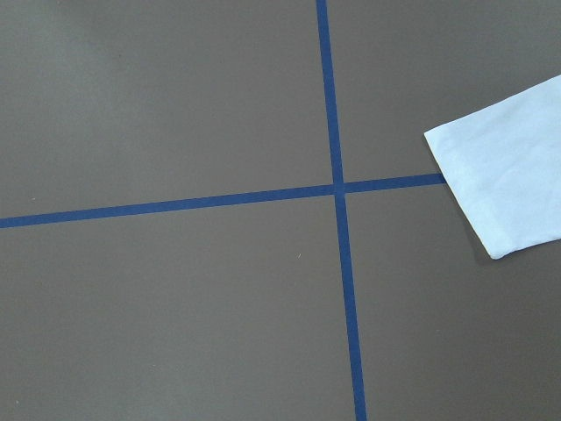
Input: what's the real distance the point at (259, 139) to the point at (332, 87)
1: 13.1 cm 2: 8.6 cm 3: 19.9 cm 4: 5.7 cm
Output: 2
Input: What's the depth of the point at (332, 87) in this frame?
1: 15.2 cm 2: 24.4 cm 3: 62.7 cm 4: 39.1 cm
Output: 4
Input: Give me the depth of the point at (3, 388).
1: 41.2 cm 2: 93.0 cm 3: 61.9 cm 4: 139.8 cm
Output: 1
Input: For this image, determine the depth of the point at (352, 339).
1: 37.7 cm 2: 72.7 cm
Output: 1
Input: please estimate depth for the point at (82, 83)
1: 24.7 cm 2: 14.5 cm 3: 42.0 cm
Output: 3
